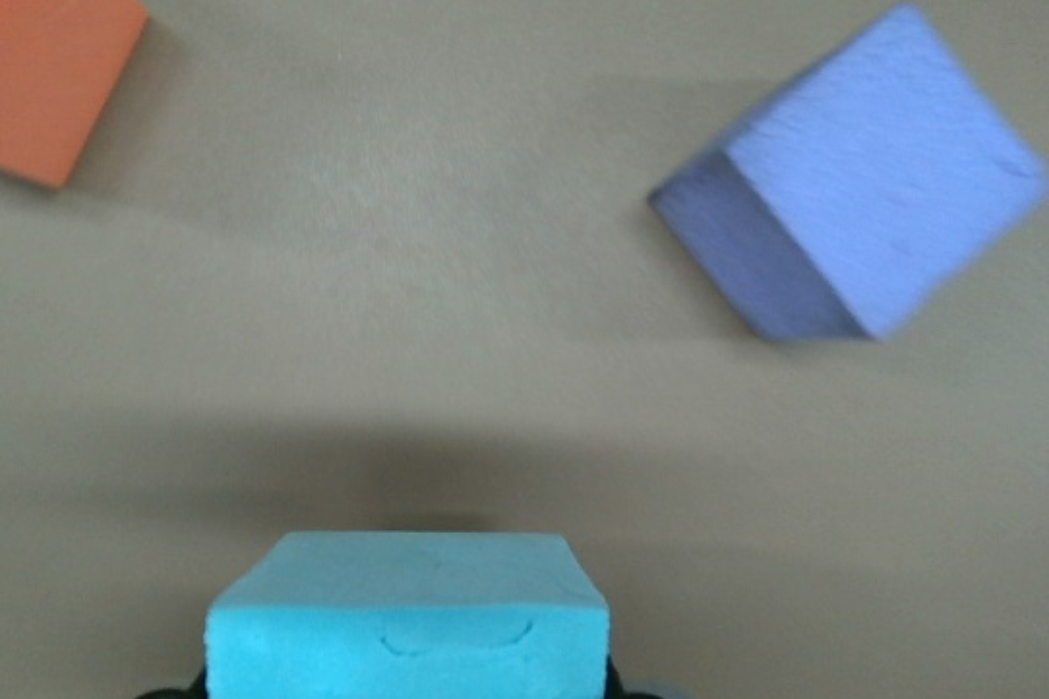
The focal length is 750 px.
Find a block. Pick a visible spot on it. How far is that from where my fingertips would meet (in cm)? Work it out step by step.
Where the fingertips would meet: at (419, 638), depth ≈ 16.4 cm
Block: at (875, 173), depth ≈ 17.5 cm
Ahead = object depth − fingertip depth = 17.5 − 16.4 = 1.1 cm
Right of the fingertips ≈ 10.6 cm
Down from the fingertips ≈ -10.5 cm
Distance = √(ahead² + right² + down²) = √(1.1² + 10.6² + (-10.5)²) = 15.0 cm
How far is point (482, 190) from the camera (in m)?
0.230
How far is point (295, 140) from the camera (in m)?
0.226
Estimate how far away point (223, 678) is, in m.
0.122
